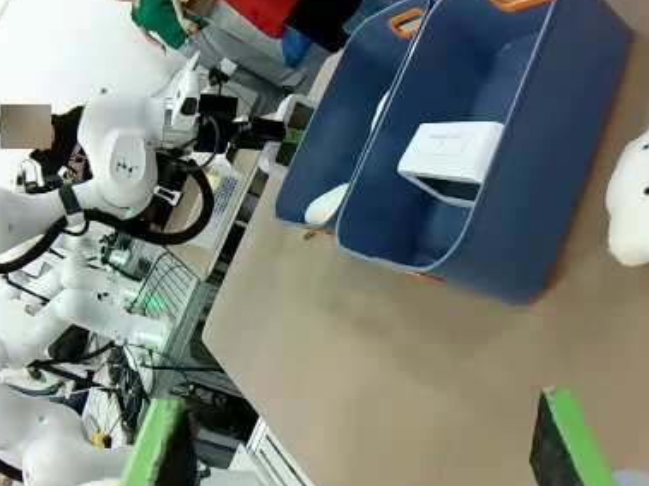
The spot at pixel (463, 65) — depth? -> ~0.60m.
In this picture, how far from the camera is the spot at pixel (31, 48)? -> ~3.61m.
Looking at this photo, what's the depth of the spot at pixel (518, 7)? -> ~0.53m.
Taking depth into account, what's the distance between the spot at pixel (31, 48) and the spot at pixel (74, 52)? -> ~0.29m.
What depth would a depth sensor at the camera report for the spot at pixel (9, 16)? -> ~3.55m.
